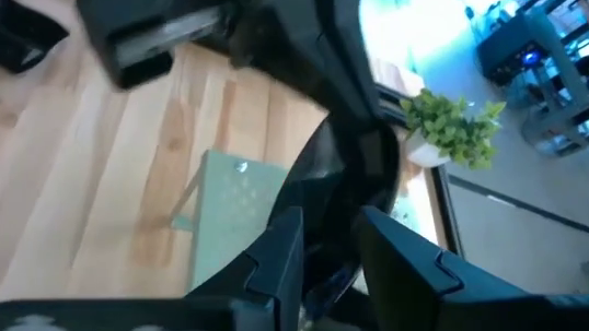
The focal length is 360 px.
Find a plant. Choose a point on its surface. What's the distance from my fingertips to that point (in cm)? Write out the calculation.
Where the fingertips would meet: pixel (339, 227), depth ≈ 10.9 cm
Plant: pixel (458, 132), depth ≈ 57.4 cm
Ahead = object depth - fingertip depth = 57.4 - 10.9 = 46.5 cm
Right of the fingertips ≈ 23.7 cm
Down from the fingertips ≈ -7.3 cm
Total distance = √(ahead² + right² + down²) = √(46.5² + 23.7² + (-7.3)²) = 52.7 cm
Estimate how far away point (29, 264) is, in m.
0.312
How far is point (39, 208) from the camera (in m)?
0.336
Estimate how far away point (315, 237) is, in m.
0.173
